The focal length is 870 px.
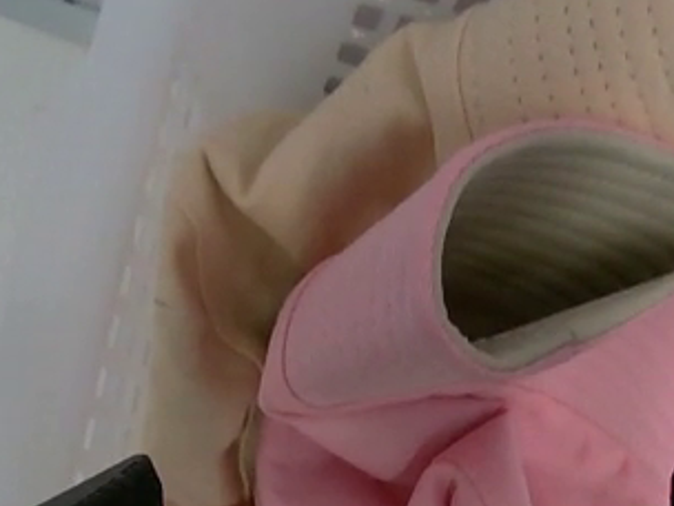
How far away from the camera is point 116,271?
0.544 feet

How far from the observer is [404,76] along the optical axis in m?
0.186

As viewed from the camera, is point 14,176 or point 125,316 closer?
point 125,316

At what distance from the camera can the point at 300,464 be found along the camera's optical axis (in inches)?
7.88

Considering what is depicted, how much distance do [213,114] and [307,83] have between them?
25 millimetres

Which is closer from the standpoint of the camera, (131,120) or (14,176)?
(131,120)

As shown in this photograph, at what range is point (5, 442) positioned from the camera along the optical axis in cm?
15.1

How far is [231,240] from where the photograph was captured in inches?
7.58

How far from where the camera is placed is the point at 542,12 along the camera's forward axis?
0.169 meters

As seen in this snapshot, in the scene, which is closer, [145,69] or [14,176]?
[145,69]

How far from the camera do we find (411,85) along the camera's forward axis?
7.27 inches

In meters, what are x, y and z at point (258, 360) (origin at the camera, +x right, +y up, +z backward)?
(-0.018, -0.025, -0.199)

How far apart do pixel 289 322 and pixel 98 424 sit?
0.043 metres

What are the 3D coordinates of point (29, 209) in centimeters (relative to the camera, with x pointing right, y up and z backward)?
(-8.7, 1.2, -26.1)

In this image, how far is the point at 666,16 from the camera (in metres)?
0.154

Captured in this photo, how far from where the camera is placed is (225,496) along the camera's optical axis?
20.1cm

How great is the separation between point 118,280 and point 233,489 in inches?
2.48

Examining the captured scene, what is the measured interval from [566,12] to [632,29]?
1.4cm

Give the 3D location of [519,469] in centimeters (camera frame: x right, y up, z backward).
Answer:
(4.4, -5.2, -20.4)

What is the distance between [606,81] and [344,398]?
3.09 inches

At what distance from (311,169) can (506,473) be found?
85 millimetres
